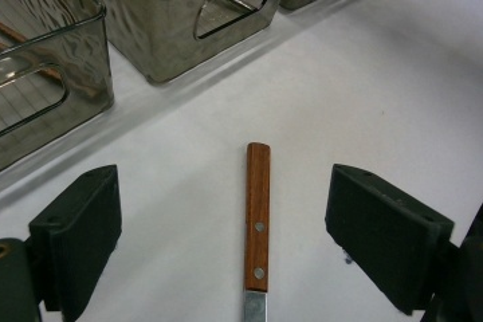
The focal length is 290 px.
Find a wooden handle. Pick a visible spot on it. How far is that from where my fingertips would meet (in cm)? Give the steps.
Where the fingertips would meet: pixel (225, 180), depth ≈ 11.4 cm
Wooden handle: pixel (256, 150), depth ≈ 20.4 cm
Forward = object depth - fingertip depth = 20.4 - 11.4 = 9.0 cm
Right of the fingertips ≈ 2.9 cm
Down from the fingertips ≈ -1.5 cm
Straight-line distance = √(forward² + right² + down²) = √(9.0² + 2.9² + (-1.5)²) = 9.6 cm
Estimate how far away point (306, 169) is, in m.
0.217
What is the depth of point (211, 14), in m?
0.284
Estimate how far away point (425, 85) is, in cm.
28.9
